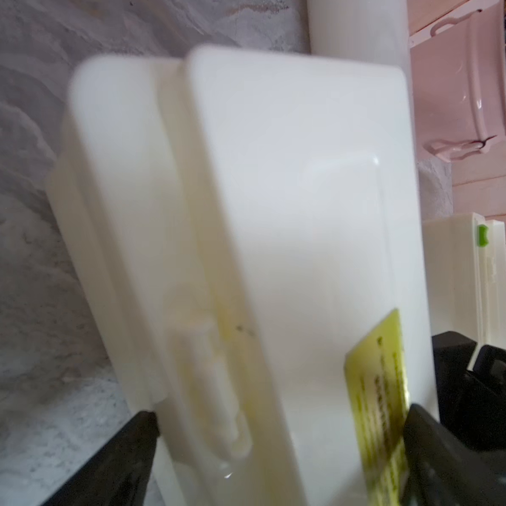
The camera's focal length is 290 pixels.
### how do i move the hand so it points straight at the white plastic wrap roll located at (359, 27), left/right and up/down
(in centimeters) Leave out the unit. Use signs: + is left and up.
(-5.4, +13.0)

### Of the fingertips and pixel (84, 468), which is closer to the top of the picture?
the fingertips

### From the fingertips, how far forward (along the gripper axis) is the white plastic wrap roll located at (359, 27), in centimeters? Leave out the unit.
17.2

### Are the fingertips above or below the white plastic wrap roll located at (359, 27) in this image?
below

